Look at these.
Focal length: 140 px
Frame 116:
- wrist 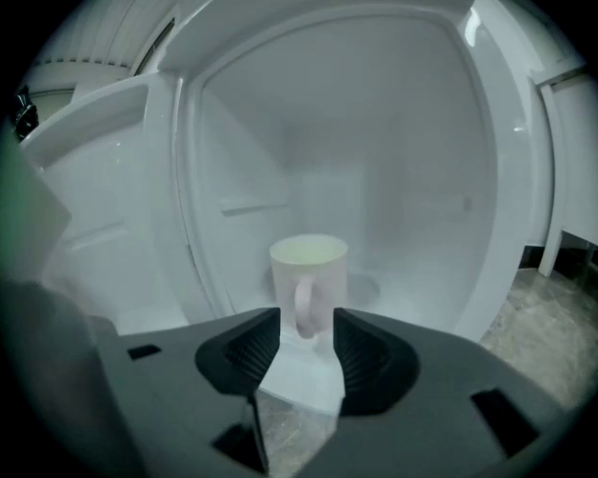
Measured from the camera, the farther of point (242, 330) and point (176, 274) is point (176, 274).
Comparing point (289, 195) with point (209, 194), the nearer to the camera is point (209, 194).
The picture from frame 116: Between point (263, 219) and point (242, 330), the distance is 6.5 in.
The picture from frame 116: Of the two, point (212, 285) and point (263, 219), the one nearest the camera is point (212, 285).
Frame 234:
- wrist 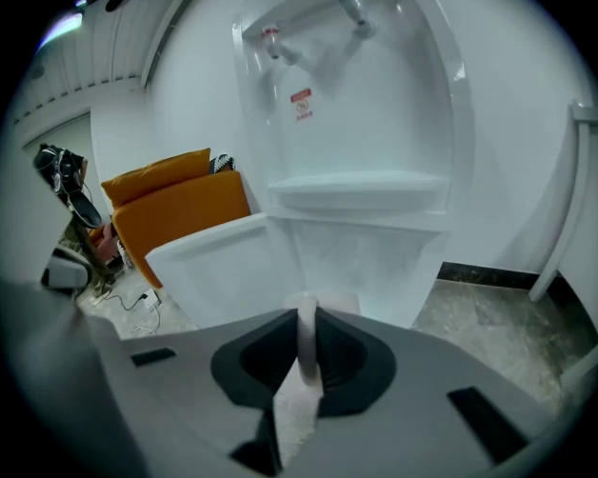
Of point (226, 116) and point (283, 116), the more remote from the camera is point (226, 116).
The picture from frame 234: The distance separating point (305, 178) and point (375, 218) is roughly 4.3 in.
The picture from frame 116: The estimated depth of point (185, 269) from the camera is 5.3 in.
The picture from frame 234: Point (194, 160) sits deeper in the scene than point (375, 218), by 17.4 in.
